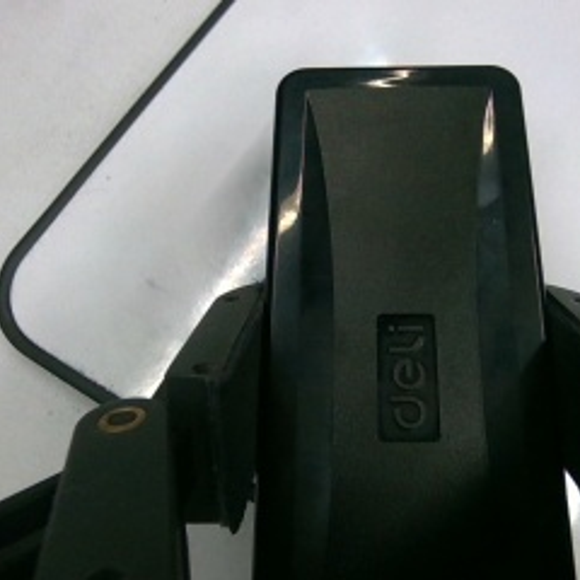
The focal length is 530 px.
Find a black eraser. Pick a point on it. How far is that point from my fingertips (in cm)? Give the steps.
Where the fingertips would meet: at (400, 325), depth ≈ 11.4 cm
Black eraser: at (404, 300), depth ≈ 8.0 cm
Forward = object depth - fingertip depth = 8.0 - 11.4 = -3.4 cm
Right of the fingertips ≈ -0.2 cm
Down from the fingertips ≈ -0.6 cm
Total distance = √(forward² + right² + down²) = √((-3.4)² + (-0.2)² + (-0.6)²) = 3.5 cm
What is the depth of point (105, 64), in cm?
15.2
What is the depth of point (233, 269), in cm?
12.9
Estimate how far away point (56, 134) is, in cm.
14.4
